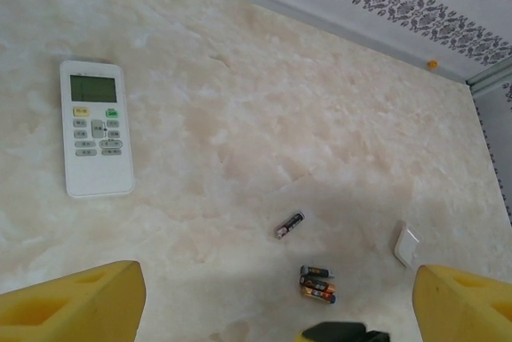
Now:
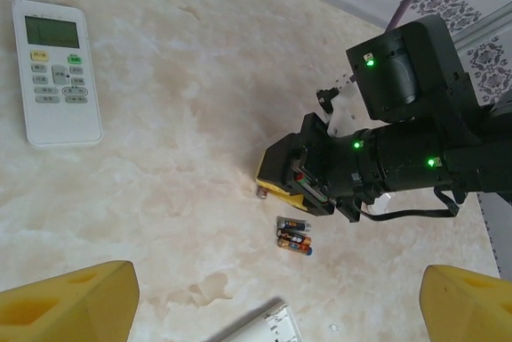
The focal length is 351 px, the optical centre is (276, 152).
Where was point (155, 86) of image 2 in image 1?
[185, 134]
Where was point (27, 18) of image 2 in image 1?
[72, 77]
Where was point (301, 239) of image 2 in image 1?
[325, 286]
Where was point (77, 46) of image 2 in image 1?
[115, 101]
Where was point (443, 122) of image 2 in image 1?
moved
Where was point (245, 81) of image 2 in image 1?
[272, 125]
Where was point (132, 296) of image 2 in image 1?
on the gripper
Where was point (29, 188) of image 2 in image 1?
[66, 237]
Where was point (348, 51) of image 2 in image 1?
moved
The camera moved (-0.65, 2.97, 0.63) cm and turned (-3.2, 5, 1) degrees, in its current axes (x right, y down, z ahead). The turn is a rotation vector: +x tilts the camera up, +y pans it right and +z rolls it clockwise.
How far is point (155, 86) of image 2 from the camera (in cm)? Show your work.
In image 1: (185, 134)
Lens distortion: small
With the camera's turn undone = (185, 134) rotated by (3.2, -5, -1) degrees = (150, 115)
Disparity in y = 115 - 86 = 29 px
Pixels from centre = 115 - 152 = -37 px
Depth = (focal length * move down - pixels from centre * move ahead) / disparity = (351 * 2.97 - (-37) * 0.63) / 29 = (1042.47 - (-23.31)) / 29 = 1065.78 / 29 = 36.8 cm
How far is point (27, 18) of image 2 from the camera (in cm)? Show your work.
In image 1: (72, 77)
Lens distortion: small
With the camera's turn undone = (72, 77) rotated by (3.2, -5, -1) degrees = (24, 55)
Disparity in y = 55 - 18 = 37 px
Pixels from centre = 55 - 152 = -97 px
Depth = (focal length * move down - pixels from centre * move ahead) / disparity = (351 * 2.97 - (-97) * 0.63) / 37 = (1042.47 - (-61.11)) / 37 = 1103.58 / 37 = 29.8 cm
